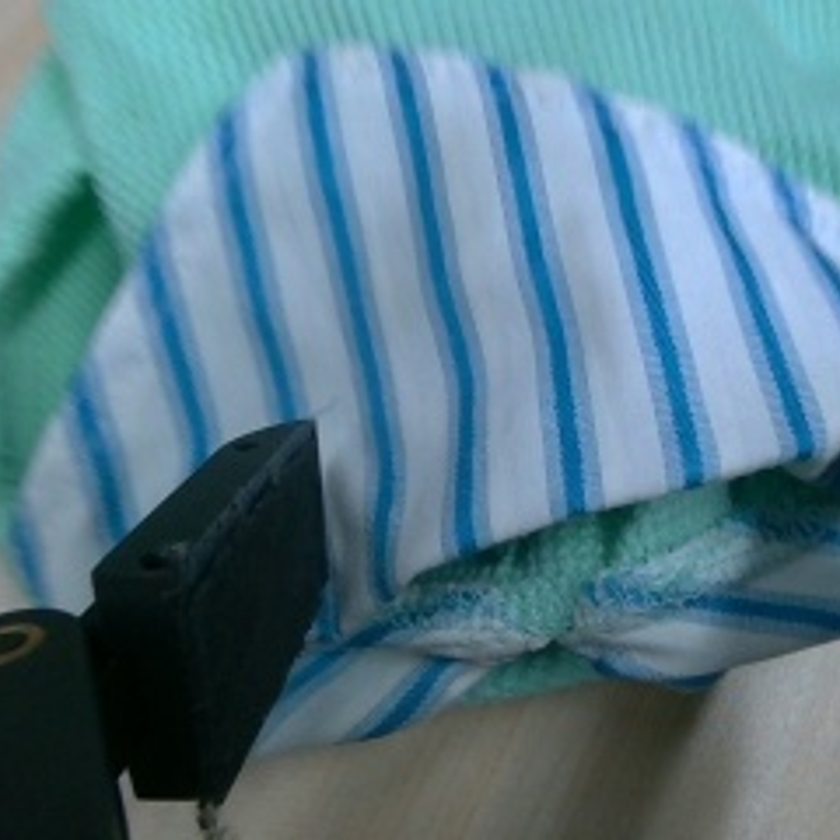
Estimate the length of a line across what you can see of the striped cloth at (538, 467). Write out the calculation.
Real span ~ 9.9 cm
Endpoints: (149, 237), (826, 638)
Span in pixels = sqrt((826 - 149)**2 + (638 - 237)**2) = 787 px
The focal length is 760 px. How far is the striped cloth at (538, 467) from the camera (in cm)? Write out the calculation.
Depth = focal length * real span / span in pixels = 760 * 9.9 / 787 = 9.6 cm
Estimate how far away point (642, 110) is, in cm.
9.8
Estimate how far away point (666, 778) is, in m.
0.118
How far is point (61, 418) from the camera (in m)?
0.093
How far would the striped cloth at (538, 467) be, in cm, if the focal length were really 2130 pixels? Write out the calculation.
Depth = focal length * real span / span in pixels = 2130 * 9.9 / 787 = 26.8 cm
